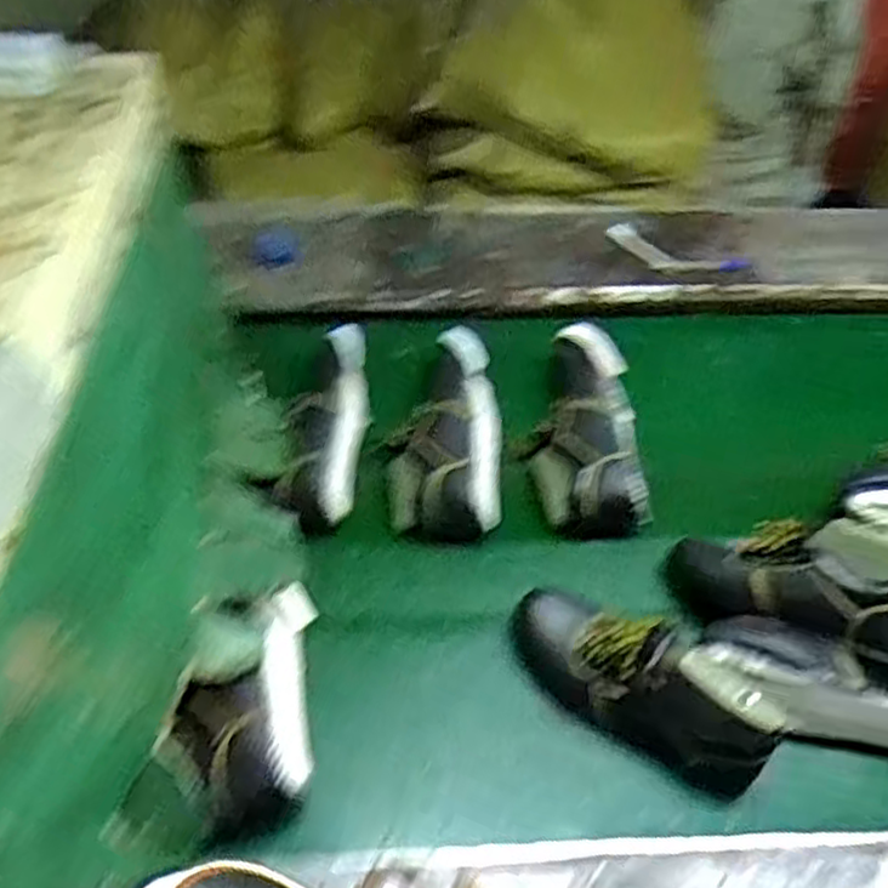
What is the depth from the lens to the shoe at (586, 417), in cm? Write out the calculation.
Opposite edges: (566, 325), (602, 538)
True size parallel to the image plane ≈ 27.2 cm
Size in pixels = √((602 - 566)² + (538 - 325)²) = 216 px
Focal length ≈ 830 px
Depth = focal length · true size / size in pixels = 830 · 27.2 / 216 = 104.5 cm
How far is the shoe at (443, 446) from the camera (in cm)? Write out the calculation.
Opposite edges: (455, 326), (454, 543)
True size parallel to the image plane ≈ 27.4 cm
Size in pixels = √((455 - 454)² + (543 - 326)²) = 217 px
Depth = focal length · true size / size in pixels = 830 · 27.4 / 217 = 104.8 cm
